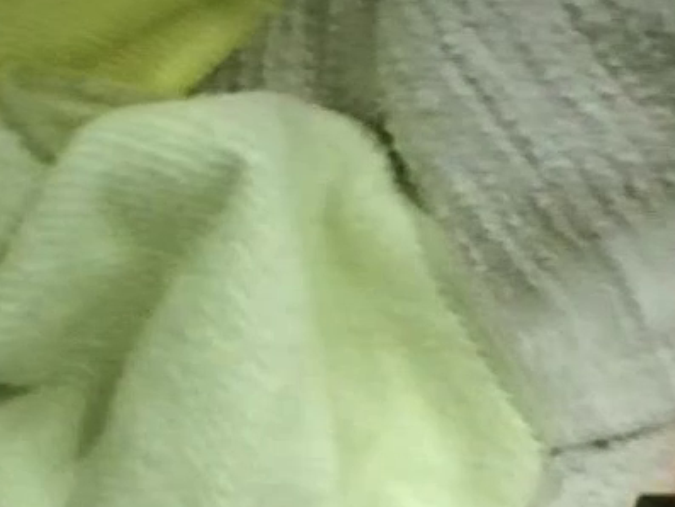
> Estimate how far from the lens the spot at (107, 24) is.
205 mm
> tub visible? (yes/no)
No
